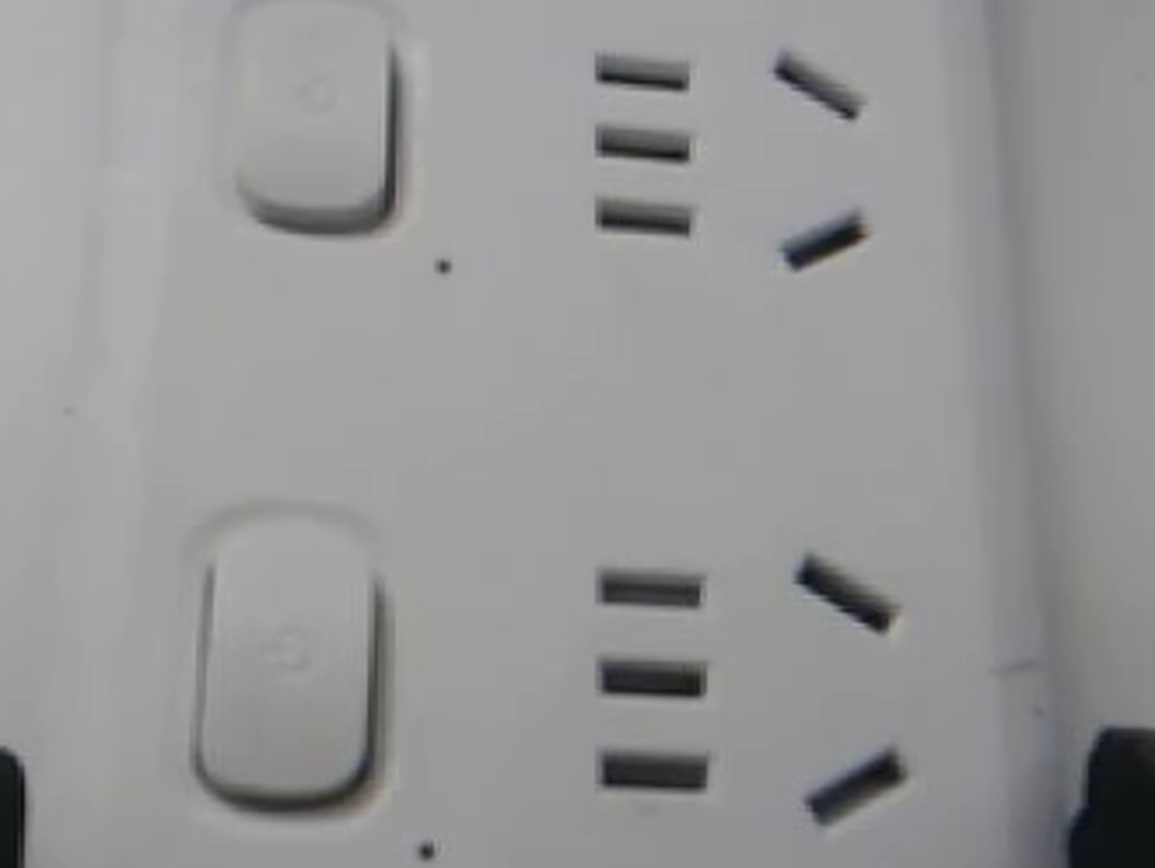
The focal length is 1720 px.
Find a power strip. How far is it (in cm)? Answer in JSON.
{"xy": [544, 771], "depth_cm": 11.6}
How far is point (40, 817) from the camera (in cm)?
11.3
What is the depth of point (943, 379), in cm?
13.1
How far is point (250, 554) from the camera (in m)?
0.118
